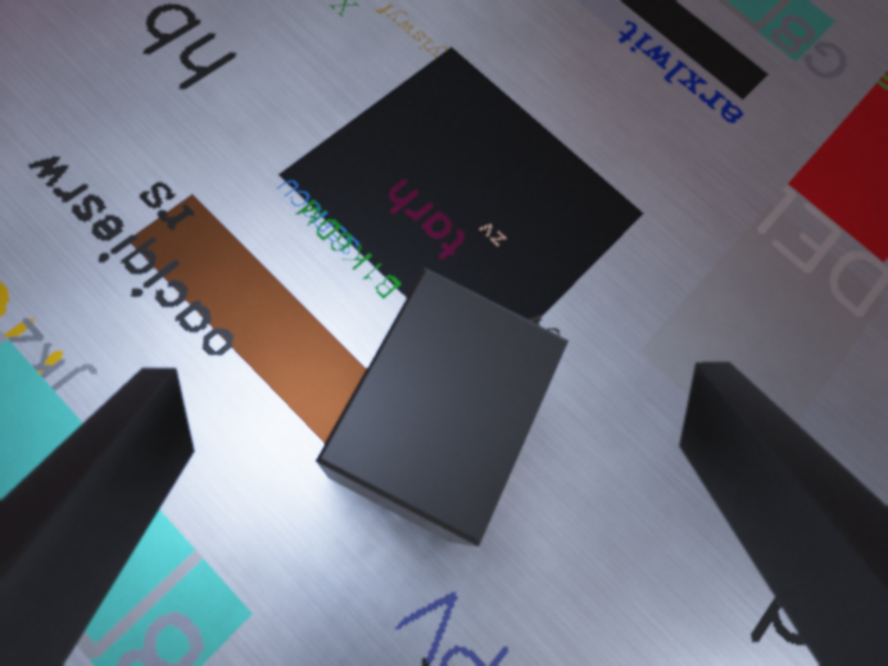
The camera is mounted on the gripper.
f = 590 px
- range to the block from gripper tips: 0.06 metres.
- L/R offset from the fingertips to the point at (194,622): Left 0.08 metres.
- the point at (194,622) camera depth: 0.19 metres.
- the point at (860,459) offset from the fingertips along pointing direction: 0.11 metres.
